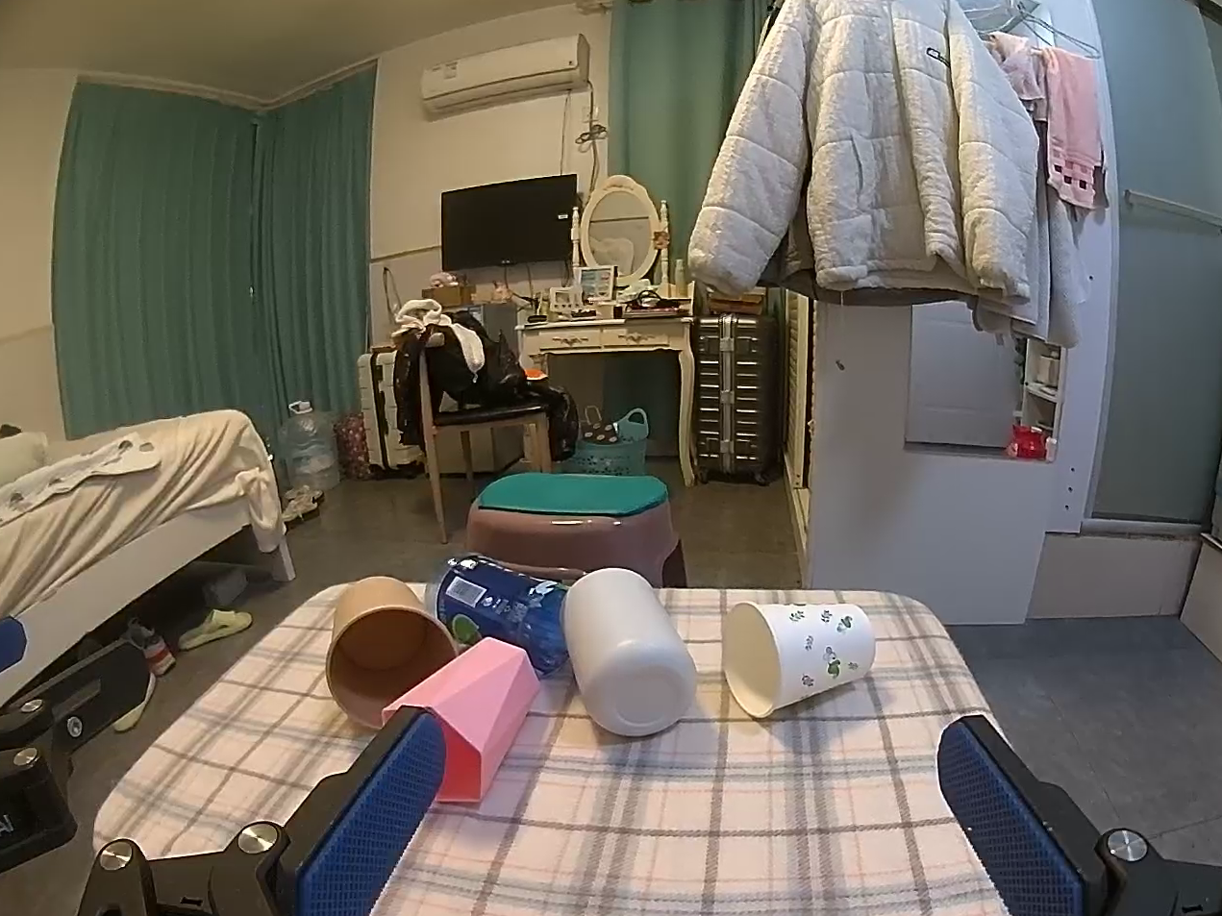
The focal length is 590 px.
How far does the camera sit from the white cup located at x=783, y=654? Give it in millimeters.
about 329 millimeters
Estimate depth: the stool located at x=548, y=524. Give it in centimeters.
about 83.7 centimeters
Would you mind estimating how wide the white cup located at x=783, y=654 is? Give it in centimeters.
about 5.8 centimeters
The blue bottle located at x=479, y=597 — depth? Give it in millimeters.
about 389 millimeters
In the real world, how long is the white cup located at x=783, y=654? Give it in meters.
about 0.097 meters
